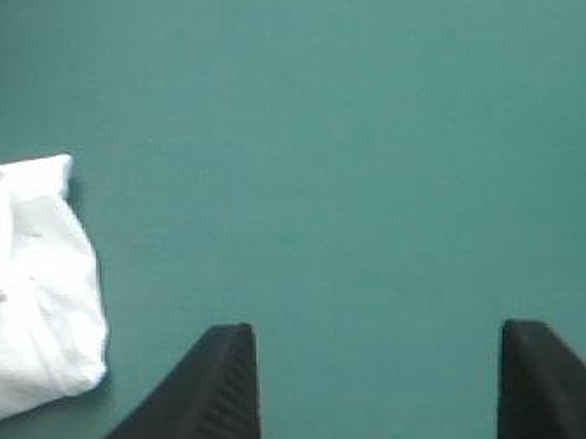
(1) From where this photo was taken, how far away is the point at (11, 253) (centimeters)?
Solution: Approximately 39.2 cm.
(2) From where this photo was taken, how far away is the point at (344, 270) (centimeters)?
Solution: It's roughly 39.4 cm from the lens.
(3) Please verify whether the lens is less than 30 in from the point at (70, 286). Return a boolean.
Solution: True
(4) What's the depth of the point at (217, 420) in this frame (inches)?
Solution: I'd estimate 3.9 in.
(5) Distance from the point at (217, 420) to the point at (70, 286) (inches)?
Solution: 11.9 in
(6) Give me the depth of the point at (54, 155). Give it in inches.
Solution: 16.2 in, roughly.
